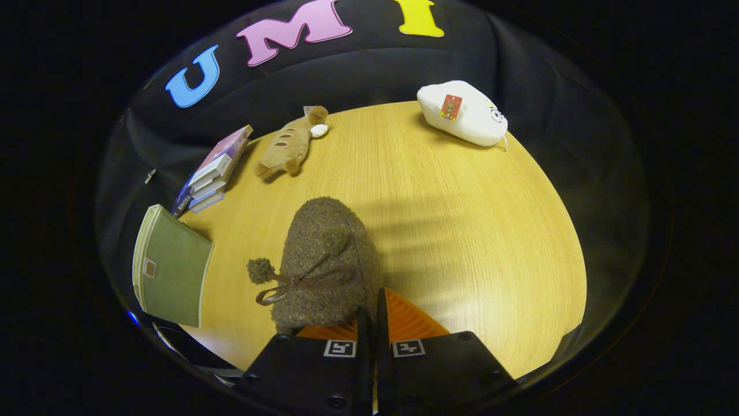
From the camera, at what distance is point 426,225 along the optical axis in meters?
0.239

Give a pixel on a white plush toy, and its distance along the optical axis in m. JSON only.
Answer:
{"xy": [462, 112], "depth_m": 0.244}

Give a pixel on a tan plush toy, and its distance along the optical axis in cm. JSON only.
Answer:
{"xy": [292, 144], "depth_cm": 35.1}

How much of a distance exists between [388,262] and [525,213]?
209mm

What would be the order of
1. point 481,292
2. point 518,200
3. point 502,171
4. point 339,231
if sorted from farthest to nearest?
point 502,171
point 518,200
point 481,292
point 339,231

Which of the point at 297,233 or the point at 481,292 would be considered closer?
the point at 297,233

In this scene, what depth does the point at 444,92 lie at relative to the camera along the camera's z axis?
9.71 inches

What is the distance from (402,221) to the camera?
0.824 feet

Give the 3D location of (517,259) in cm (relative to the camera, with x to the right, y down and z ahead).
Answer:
(17.3, 6.1, 17.7)

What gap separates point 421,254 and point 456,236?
5.1 cm

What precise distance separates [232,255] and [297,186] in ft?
0.690

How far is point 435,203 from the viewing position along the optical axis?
0.836 ft

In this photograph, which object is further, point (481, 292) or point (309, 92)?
point (309, 92)

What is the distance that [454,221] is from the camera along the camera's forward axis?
0.231 metres

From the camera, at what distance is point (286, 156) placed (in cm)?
34.6

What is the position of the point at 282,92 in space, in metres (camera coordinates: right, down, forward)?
(-0.318, -0.484, 0.452)

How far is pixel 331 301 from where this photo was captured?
102mm

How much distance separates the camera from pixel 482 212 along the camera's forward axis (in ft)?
0.747

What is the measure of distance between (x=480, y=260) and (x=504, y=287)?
5.0 cm

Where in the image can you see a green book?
(172, 268)

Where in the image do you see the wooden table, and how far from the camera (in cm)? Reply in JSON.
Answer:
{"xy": [462, 231], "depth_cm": 22.0}

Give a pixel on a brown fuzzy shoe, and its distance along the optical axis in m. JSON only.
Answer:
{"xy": [323, 260], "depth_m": 0.123}
